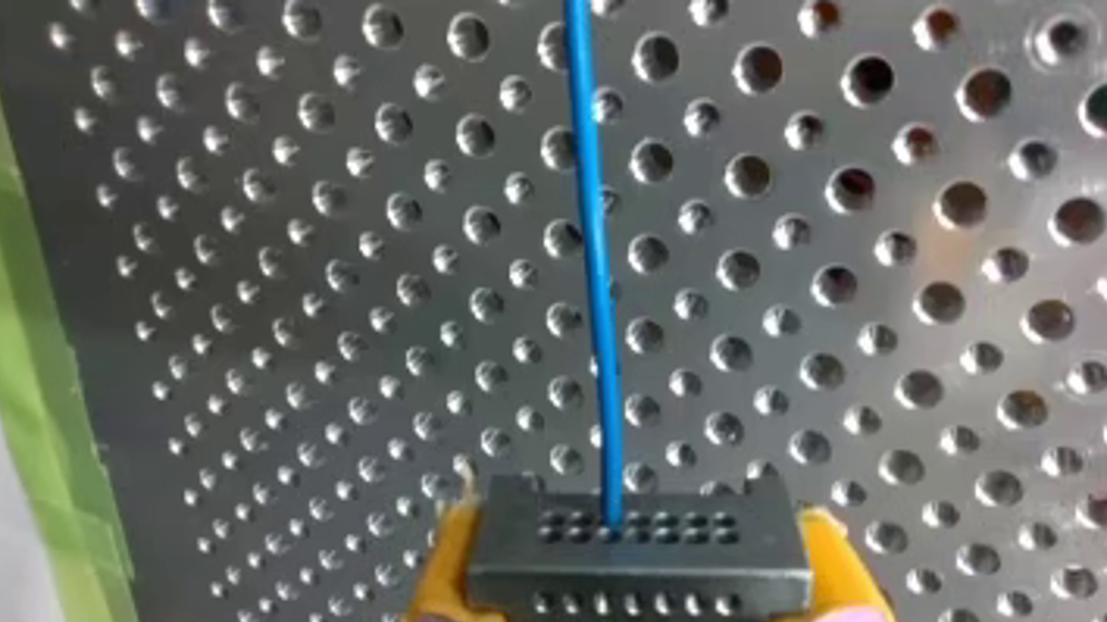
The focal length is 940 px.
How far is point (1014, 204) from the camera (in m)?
0.172
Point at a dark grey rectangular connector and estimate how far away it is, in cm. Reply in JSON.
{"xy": [698, 570], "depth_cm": 11.1}
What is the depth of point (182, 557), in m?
0.323
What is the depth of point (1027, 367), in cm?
18.7
